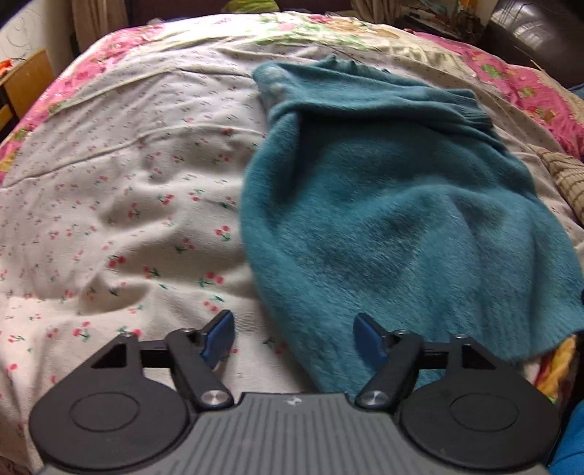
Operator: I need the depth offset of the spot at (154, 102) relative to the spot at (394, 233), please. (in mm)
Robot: around 103 millimeters
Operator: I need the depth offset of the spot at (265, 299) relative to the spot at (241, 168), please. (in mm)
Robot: around -114 millimeters
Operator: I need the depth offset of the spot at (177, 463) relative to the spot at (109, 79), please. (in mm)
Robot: around -323 millimeters
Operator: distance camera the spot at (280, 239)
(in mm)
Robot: around 201 millimeters
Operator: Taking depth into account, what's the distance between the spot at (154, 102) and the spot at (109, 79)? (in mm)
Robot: around 211 millimeters
